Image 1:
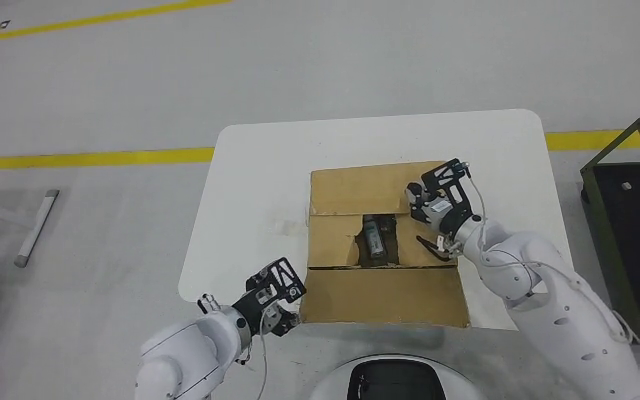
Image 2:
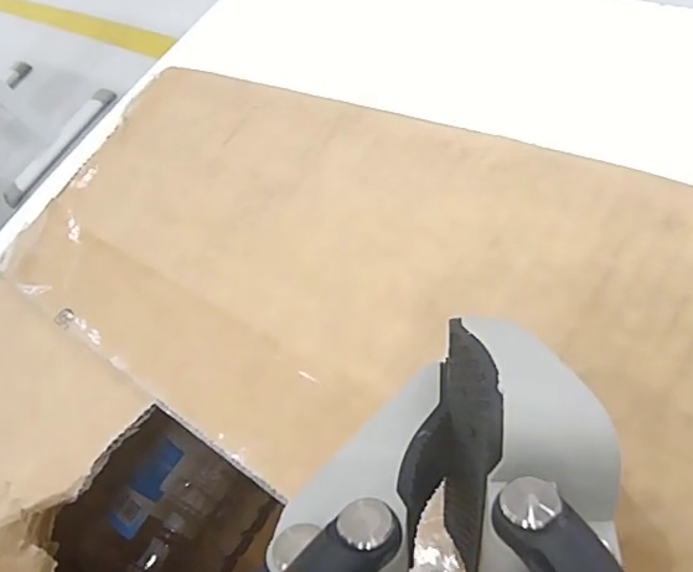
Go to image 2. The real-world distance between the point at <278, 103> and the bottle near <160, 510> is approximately 7.7 inches.
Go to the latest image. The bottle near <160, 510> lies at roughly 11.5 inches from the camera.
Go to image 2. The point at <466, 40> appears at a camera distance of 18.6 inches.
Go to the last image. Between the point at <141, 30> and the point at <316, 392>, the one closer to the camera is the point at <316, 392>.
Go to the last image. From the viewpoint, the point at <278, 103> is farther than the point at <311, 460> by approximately 3.5 inches.
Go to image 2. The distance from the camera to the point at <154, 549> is 11.4 inches.
